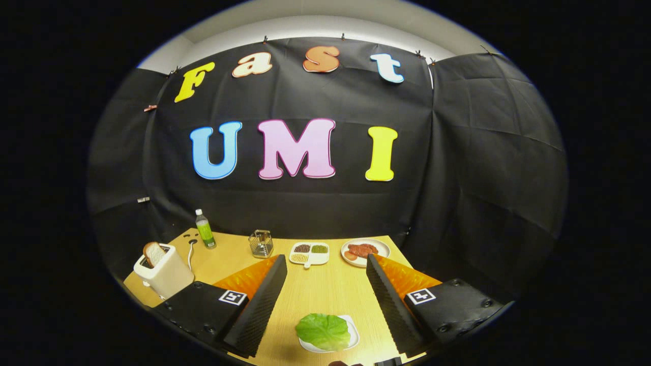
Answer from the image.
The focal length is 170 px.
How far is pixel (326, 267) from where the picture was taken? Give it in centimetres. Number only. 57.0
Say the depth of the counter seen at (325, 284). Give it in centimetres. Number only. 46.6
Need to know how much deeper pixel (390, 216) is than the bottle seen at (206, 230). Give it in centimetres. Number only. 29.6
What distance separates the divided dish seen at (309, 253) from pixel (240, 110)? Give it in centimetres. Number only. 83.1
Next, the distance between the counter seen at (325, 284) and the bottle seen at (206, 230). Give it in centimetres. Number only. 57.2
Which is closer to the camera if you compare pixel (249, 181) and pixel (222, 258)? pixel (222, 258)
Give the depth of the divided dish seen at (309, 253) relative to the camera. Give it in centimetres. Number only. 62.8
Range to pixel (270, 112)? Give it in centimetres. Number only. 67.3
